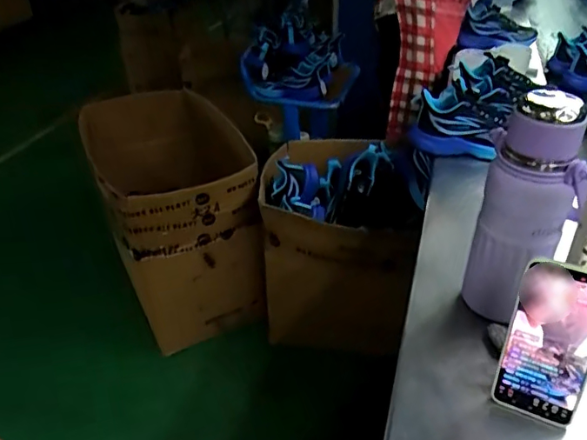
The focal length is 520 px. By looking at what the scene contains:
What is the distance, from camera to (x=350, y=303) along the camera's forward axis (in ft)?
4.359

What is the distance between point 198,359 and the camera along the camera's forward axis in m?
1.529

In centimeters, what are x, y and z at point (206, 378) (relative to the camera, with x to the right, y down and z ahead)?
(-25.0, 45.7, 150.5)

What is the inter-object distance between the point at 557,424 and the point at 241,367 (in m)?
1.124

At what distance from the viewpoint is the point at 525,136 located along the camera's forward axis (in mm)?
507

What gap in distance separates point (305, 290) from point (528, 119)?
950 mm

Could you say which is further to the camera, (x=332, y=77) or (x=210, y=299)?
(x=332, y=77)

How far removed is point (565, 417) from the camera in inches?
19.24

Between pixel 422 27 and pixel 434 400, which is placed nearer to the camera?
pixel 434 400

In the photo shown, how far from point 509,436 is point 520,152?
0.280 meters

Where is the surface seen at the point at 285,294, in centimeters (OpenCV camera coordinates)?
(-2.1, 20.4, 142.6)

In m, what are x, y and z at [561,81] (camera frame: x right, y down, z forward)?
(0.727, -0.377, 1.378)

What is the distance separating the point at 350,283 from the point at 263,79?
0.777 meters

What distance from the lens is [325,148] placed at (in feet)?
5.120

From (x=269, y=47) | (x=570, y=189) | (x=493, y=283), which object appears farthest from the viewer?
(x=269, y=47)

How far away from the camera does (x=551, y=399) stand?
49.0 cm

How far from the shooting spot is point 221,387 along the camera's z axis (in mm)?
1492

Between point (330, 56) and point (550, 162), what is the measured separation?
1.437 meters

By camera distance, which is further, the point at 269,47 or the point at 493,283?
the point at 269,47

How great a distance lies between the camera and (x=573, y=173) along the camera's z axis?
1.625ft

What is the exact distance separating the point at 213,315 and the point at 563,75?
1.179m

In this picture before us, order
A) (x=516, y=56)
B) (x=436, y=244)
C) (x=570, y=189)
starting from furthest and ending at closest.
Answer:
(x=516, y=56), (x=436, y=244), (x=570, y=189)

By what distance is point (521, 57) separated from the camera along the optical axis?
1.312 meters
